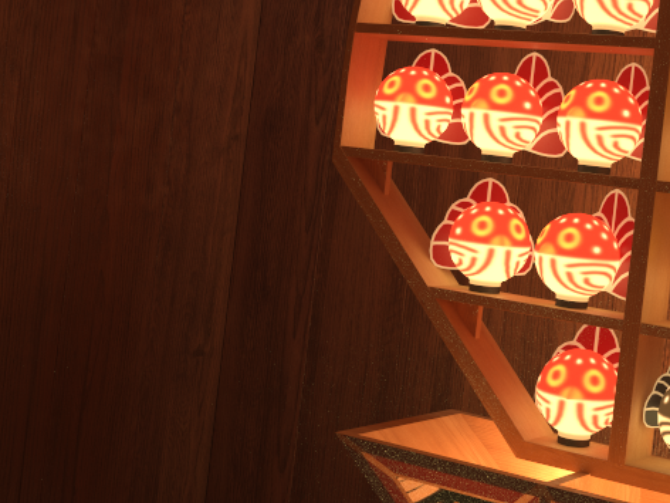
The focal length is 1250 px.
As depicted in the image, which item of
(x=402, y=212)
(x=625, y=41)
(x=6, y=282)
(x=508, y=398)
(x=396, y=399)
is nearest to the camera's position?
(x=625, y=41)

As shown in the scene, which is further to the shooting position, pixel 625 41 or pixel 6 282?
pixel 6 282

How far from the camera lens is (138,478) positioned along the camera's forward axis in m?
3.11

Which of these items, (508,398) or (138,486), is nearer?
(508,398)

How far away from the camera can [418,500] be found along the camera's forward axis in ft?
6.53

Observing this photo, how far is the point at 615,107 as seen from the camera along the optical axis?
1.93 m

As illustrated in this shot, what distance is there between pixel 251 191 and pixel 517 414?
1.33 m

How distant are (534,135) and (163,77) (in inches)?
46.0

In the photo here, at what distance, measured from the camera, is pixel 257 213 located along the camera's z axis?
10.5ft

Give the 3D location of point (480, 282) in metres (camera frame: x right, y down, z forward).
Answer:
(0.24, 0.05, 2.11)

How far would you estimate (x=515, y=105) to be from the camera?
6.70 ft

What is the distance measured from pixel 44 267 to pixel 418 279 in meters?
0.99

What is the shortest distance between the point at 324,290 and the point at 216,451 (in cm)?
53

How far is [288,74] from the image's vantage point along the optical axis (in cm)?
314

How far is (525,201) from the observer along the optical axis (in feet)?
8.95

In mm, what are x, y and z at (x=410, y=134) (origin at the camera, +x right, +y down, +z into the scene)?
(131, -203, 2178)

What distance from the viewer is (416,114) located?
2.15 meters

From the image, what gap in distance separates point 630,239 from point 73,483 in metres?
1.51

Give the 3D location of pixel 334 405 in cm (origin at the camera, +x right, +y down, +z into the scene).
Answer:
(0, 36, 305)

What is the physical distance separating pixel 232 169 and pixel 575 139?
1396mm

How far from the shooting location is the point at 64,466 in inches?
115

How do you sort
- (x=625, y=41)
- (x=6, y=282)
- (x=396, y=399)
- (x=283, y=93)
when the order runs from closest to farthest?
(x=625, y=41), (x=6, y=282), (x=396, y=399), (x=283, y=93)

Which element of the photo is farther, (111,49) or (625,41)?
(111,49)
